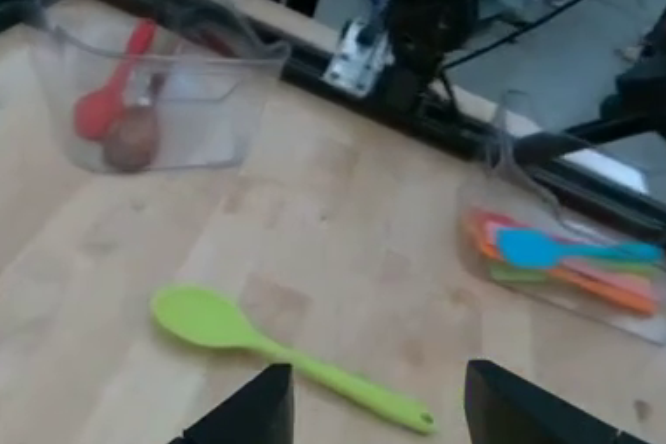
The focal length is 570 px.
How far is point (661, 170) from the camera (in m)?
0.670
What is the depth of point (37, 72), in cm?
48.8
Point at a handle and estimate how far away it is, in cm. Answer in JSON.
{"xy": [397, 408], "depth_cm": 36.8}
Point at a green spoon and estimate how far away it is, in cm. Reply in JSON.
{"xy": [196, 312], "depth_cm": 36.4}
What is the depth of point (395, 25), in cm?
56.7
